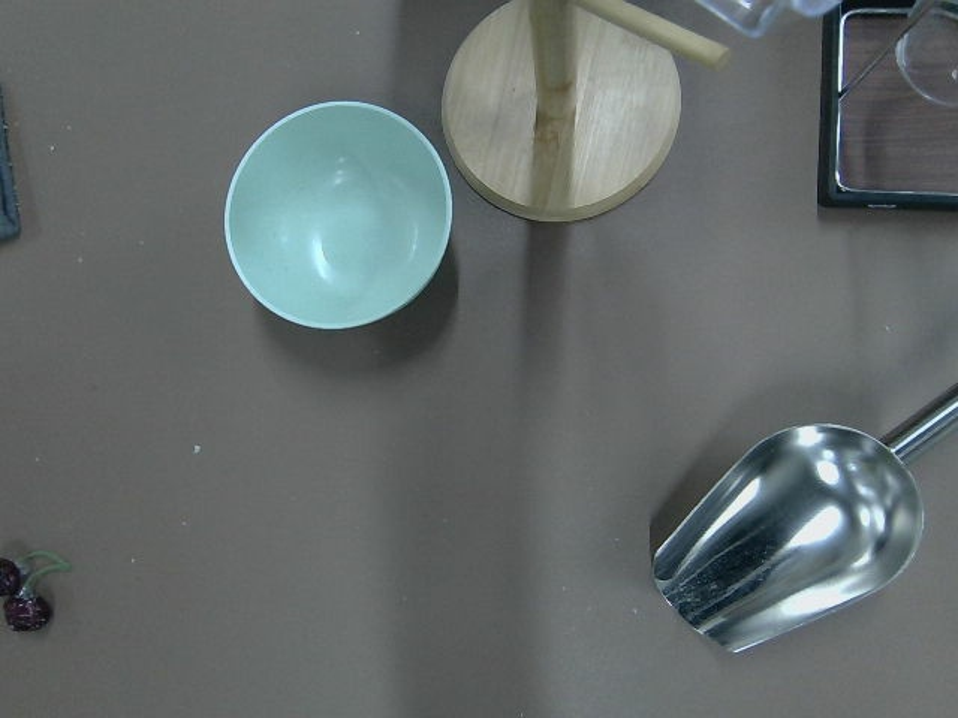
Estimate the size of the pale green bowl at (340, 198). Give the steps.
Physical size ≈ 13.3 cm
Edge pixels: (338, 102), (338, 328)
Apparent size = 328 - 102 = 226 px
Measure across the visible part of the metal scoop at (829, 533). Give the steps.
Physical size ≈ 9.8 cm
Edge pixels: (781, 431), (860, 597)
Apparent size = √((860 - 781)² + (597 - 431)²) = 184 px
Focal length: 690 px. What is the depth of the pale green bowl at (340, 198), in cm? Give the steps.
Depth = focal length · physical size / apparent size = 690 · 13.3 / 226 = 40.6 cm
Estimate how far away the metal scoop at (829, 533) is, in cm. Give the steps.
Depth = focal length · physical size / apparent size = 690 · 9.8 / 184 = 36.8 cm
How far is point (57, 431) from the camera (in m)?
0.467
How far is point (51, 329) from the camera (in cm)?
47.4
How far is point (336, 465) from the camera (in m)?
0.443
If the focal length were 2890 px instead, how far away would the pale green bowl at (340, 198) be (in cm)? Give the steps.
Depth = focal length · physical size / apparent size = 2890 · 13.3 / 226 = 170.1 cm
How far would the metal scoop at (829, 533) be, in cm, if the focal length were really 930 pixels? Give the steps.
Depth = focal length · physical size / apparent size = 930 · 9.8 / 184 = 49.5 cm
